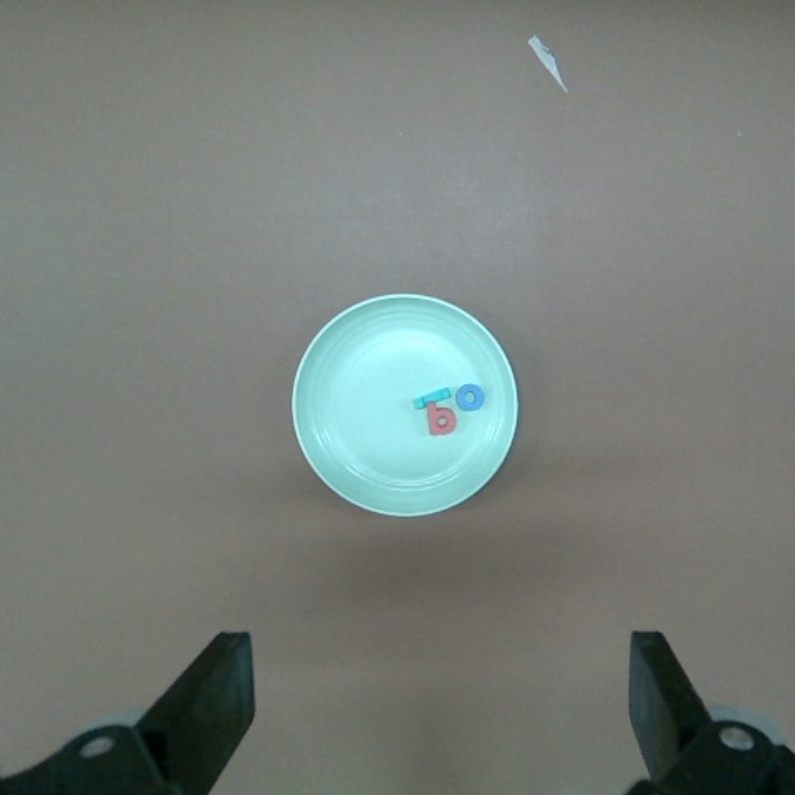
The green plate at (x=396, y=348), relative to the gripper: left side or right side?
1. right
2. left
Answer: 2. left
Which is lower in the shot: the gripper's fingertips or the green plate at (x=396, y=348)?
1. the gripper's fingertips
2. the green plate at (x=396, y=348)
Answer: 1. the gripper's fingertips
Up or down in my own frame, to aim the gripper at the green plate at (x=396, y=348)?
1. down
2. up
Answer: 2. up
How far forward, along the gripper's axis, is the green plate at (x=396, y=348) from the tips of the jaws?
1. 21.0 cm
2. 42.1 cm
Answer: 2. 42.1 cm
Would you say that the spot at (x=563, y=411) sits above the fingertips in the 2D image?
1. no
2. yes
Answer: 2. yes
